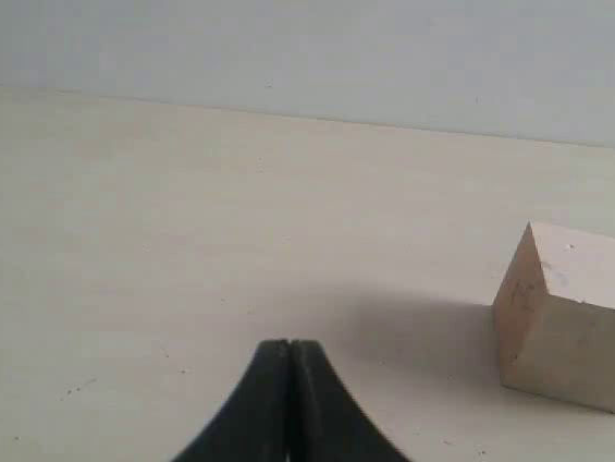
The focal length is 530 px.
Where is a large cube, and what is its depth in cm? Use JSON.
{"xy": [574, 319], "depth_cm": 30.8}
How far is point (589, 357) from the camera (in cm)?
32.2
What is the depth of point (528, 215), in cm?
53.5
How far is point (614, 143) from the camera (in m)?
0.68
